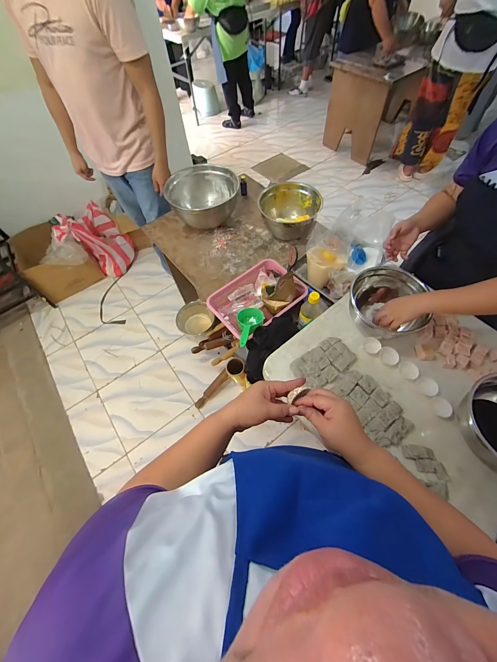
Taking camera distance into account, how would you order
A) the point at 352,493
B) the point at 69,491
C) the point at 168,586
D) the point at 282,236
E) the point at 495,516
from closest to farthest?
the point at 168,586 < the point at 352,493 < the point at 495,516 < the point at 282,236 < the point at 69,491

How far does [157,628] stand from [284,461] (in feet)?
0.64

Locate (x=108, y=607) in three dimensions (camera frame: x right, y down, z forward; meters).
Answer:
(-0.086, 0.169, 0.169)

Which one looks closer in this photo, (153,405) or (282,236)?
(282,236)

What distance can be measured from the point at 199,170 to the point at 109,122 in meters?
0.40

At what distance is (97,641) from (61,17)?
4.745 feet

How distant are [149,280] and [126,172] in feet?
3.37

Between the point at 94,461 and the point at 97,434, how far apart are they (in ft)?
0.42

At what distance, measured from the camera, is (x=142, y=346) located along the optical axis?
5.523ft

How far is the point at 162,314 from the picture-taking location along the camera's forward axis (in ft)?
5.78

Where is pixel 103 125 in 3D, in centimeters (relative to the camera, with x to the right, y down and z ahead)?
(-59.1, -84.1, 107.5)

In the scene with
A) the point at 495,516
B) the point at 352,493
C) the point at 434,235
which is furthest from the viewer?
the point at 434,235

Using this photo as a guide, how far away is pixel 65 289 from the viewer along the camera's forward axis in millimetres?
1861

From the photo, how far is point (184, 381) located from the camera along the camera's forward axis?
1560mm

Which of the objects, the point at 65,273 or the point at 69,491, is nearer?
the point at 69,491

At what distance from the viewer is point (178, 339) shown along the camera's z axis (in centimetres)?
166.7

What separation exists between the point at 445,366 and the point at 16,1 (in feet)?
5.75

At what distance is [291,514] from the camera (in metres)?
0.26

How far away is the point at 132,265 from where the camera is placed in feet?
6.95

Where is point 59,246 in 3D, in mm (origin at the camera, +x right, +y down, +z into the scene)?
(-1144, -520, 1616)

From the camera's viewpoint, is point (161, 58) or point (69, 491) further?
point (161, 58)

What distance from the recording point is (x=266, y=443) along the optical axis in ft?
4.54

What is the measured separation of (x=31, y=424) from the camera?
1.50 meters
